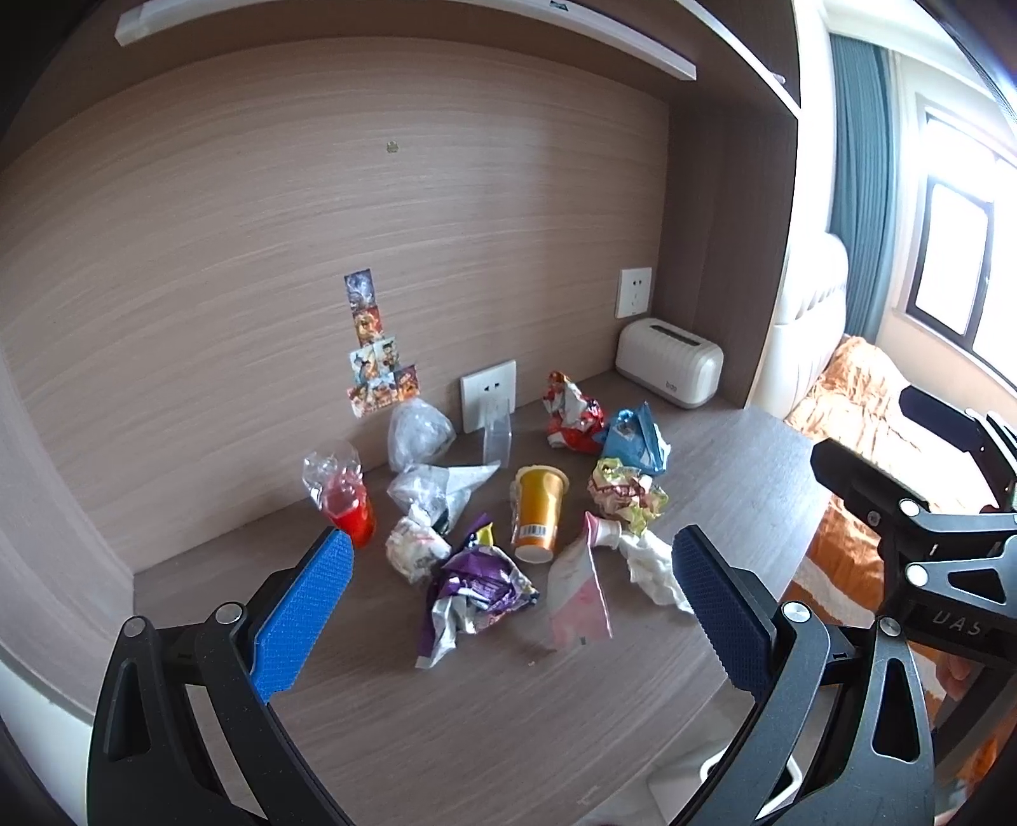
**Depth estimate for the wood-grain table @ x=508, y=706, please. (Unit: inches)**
Depth: 10.0 in.

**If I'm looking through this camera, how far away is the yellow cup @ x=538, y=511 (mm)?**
Approximately 376 mm.

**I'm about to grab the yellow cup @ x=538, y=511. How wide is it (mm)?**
Probably around 47 mm.

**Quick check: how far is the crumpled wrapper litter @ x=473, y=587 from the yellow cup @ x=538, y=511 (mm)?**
About 120 mm, straight-line.

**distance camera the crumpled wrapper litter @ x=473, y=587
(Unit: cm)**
The camera is 27.5 cm from the crumpled wrapper litter @ x=473, y=587.

